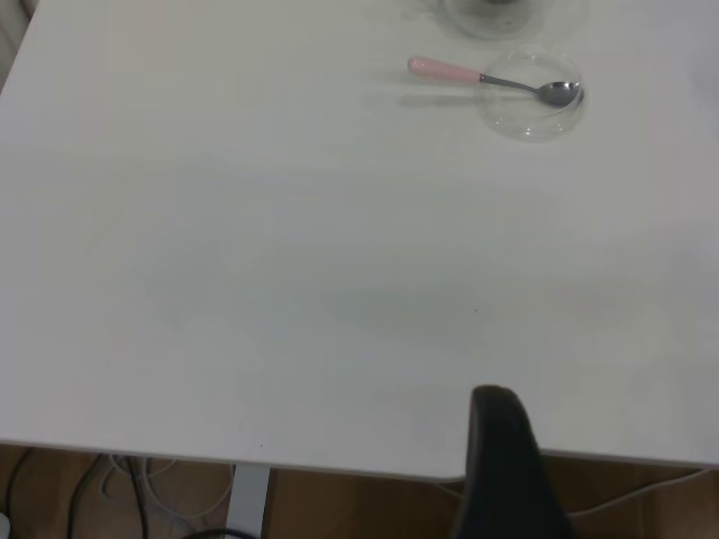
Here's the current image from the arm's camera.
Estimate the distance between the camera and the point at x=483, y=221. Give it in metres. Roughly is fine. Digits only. 0.52
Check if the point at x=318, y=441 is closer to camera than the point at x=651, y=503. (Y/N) Y
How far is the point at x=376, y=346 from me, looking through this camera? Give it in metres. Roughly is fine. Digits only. 0.47
